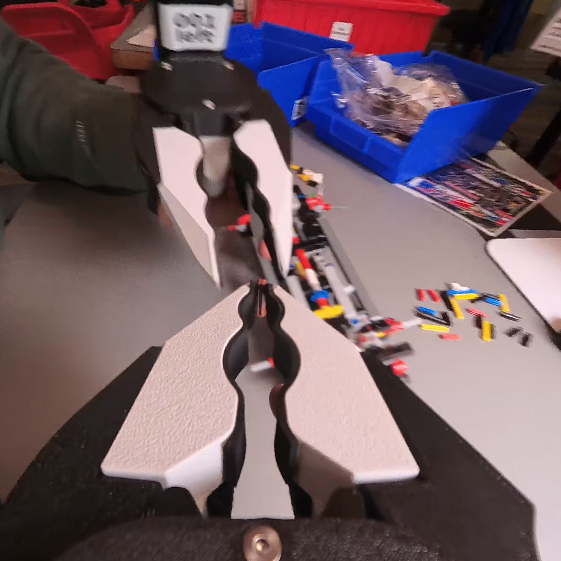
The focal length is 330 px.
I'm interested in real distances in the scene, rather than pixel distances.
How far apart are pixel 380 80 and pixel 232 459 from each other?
660 mm

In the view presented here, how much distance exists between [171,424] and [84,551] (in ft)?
0.09

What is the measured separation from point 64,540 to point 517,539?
0.07 metres

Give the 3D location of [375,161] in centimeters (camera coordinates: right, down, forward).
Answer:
(13.8, -17.1, 51.6)

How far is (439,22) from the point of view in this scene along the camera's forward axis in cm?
349.9

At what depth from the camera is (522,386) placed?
279 mm

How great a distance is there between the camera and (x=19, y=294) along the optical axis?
11.23 inches

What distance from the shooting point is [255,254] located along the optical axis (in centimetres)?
36.3

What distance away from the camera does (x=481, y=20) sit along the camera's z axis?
298.1 cm

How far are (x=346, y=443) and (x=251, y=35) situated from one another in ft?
2.69

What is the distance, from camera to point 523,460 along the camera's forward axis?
0.761 ft

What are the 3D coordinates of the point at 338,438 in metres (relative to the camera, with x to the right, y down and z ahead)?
(0.012, 0.034, 0.067)

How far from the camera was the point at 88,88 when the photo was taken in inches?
14.23

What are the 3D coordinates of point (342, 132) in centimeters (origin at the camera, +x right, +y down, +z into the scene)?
(9.1, -21.9, 53.3)

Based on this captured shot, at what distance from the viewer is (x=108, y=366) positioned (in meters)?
0.25

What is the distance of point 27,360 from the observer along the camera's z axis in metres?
0.24

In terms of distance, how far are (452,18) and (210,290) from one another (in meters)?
4.18
